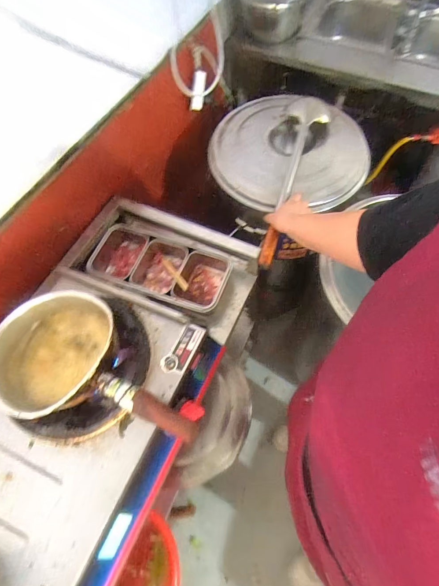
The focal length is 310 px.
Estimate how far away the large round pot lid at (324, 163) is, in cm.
83.1
